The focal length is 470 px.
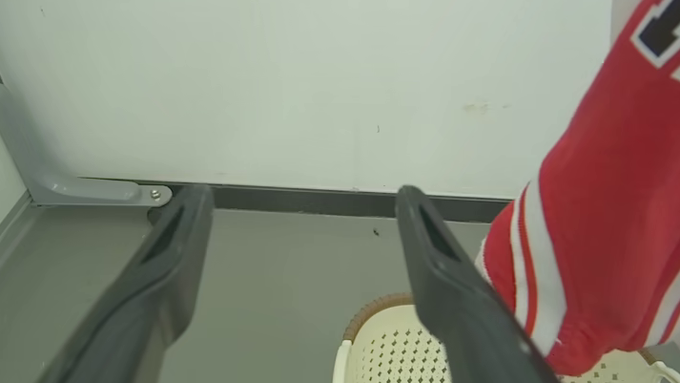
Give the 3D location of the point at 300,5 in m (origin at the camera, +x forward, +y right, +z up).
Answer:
(0.536, -0.046, 0.220)

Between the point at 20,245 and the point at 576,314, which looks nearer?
the point at 576,314

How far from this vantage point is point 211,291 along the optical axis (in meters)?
0.613

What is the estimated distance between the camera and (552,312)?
0.190 metres

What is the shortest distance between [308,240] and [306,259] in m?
0.037

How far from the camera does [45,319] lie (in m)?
0.561

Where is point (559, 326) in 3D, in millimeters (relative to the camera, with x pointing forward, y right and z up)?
(193, 89, -55)

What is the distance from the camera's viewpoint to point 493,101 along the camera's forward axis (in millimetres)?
617

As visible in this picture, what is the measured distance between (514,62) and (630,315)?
47.1 centimetres

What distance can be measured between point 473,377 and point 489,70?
22.48 inches

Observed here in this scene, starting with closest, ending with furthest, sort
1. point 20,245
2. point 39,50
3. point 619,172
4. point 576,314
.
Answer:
1. point 619,172
2. point 576,314
3. point 39,50
4. point 20,245

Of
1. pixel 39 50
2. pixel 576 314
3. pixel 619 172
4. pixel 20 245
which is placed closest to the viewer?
pixel 619 172

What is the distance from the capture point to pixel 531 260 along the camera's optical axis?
0.184m

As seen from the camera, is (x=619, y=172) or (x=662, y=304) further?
(x=662, y=304)

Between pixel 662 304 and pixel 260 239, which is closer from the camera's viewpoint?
pixel 662 304

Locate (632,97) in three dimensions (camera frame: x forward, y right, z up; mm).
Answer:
(133, 82, 26)

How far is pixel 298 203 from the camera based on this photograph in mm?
725

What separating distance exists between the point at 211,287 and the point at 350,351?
10.91 inches

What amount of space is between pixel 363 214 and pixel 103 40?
1.464 ft

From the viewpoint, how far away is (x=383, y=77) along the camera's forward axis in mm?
595

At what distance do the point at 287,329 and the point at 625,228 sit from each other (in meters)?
0.487

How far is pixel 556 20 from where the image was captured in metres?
0.551

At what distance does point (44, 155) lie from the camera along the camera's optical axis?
66.8 cm
